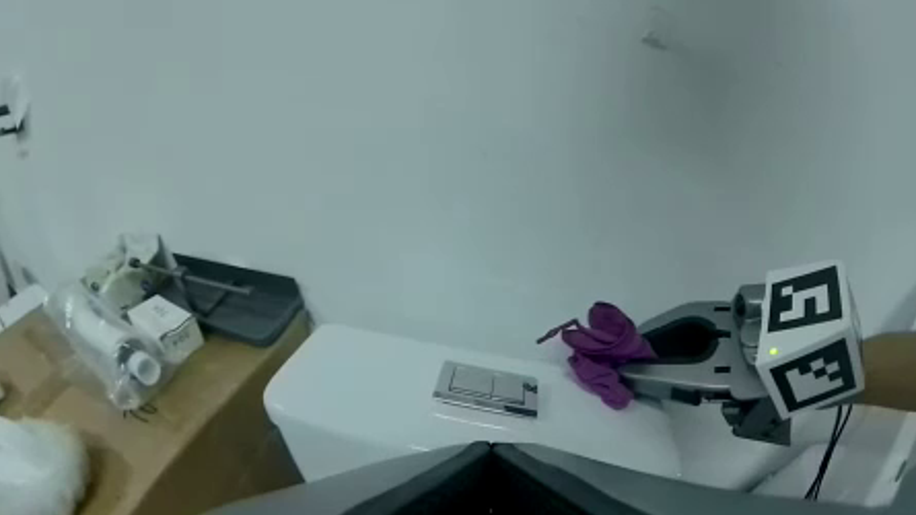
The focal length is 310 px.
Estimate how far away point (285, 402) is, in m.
0.227
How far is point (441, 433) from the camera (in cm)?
22.8
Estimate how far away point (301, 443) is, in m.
0.246
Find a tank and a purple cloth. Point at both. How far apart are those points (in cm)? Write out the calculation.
Tank: pixel (355, 400), depth ≈ 24.3 cm
Purple cloth: pixel (612, 342), depth ≈ 26.0 cm
Difference in the image plane ≈ 22.5 cm
Depth difference = 26.0 − 24.3 = 1.7 cm
Distance = √(difference in the image plane² + depth difference²) = √(22.5² + 1.7²) = 22.6 cm
